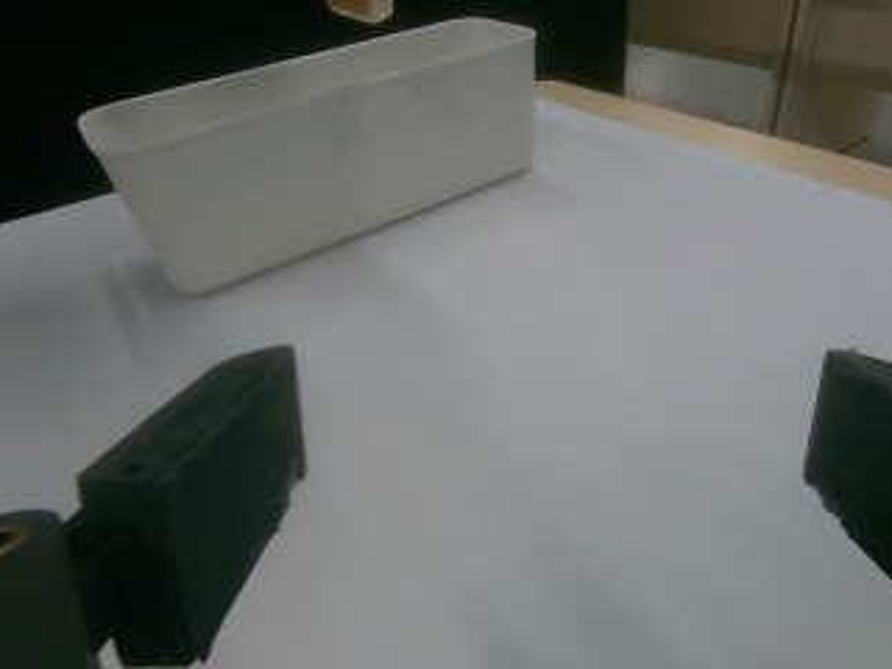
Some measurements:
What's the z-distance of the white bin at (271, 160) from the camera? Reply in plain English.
The range from the camera to the white bin at (271, 160) is 33.5cm.
